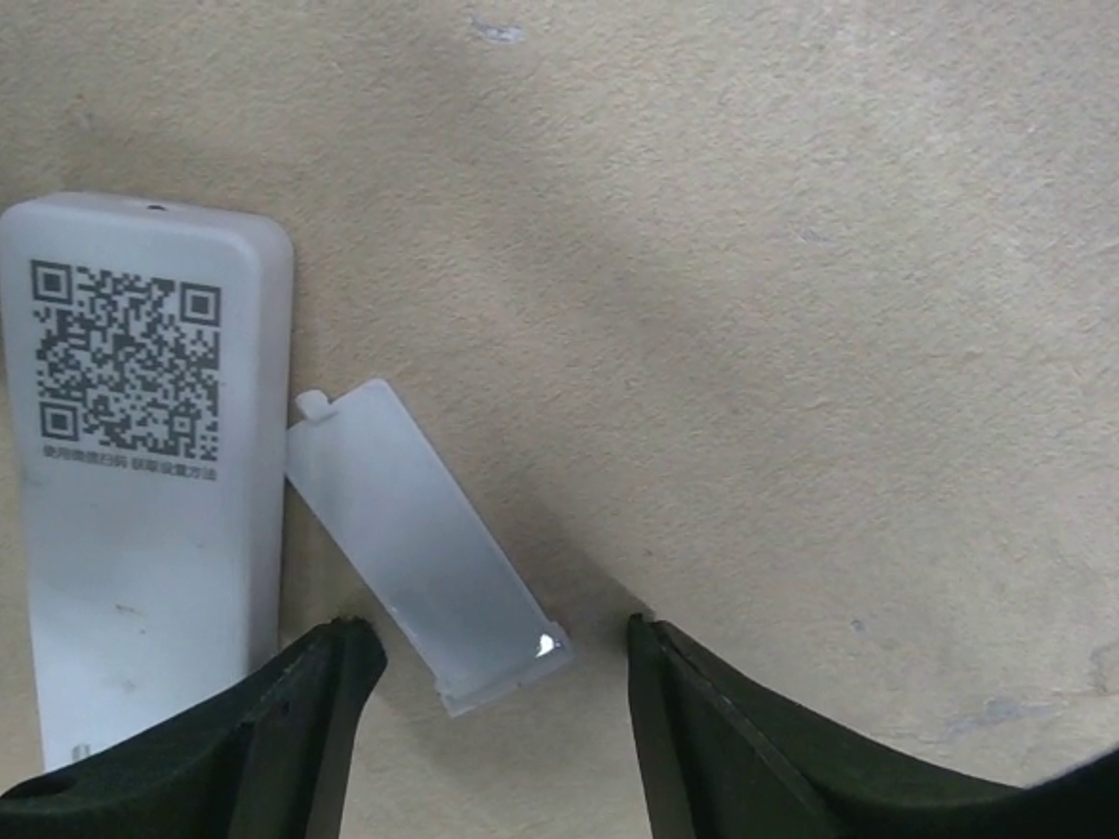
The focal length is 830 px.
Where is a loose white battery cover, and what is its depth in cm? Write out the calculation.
Pixel: (425, 543)
Opposite edges: (362, 578), (470, 503)
Apparent size = sqrt((470 - 362)^2 + (578 - 503)^2) = 131 px
True size: about 2.4 cm
Distance from the camera = focal length * true size / apparent size = 830 * 2.4 / 131 = 15.2 cm
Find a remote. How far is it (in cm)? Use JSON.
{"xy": [149, 531], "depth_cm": 12.2}
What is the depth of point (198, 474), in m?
0.12
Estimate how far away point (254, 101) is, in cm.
11.9
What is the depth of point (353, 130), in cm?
12.0
